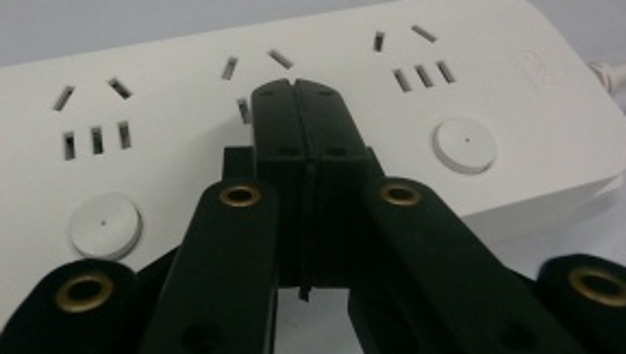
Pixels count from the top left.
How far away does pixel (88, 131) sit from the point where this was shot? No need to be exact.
About 11 cm from the camera.

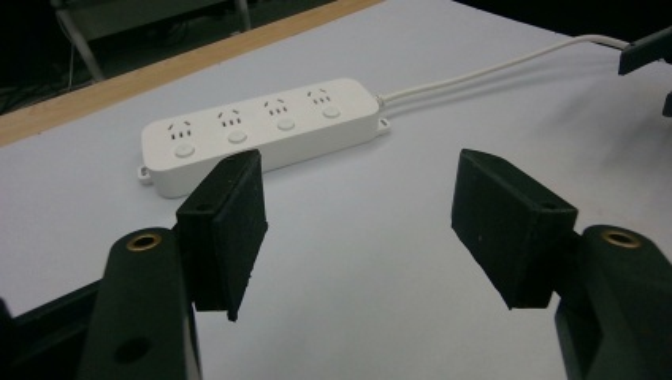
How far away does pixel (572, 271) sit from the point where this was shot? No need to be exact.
About 7 cm from the camera.

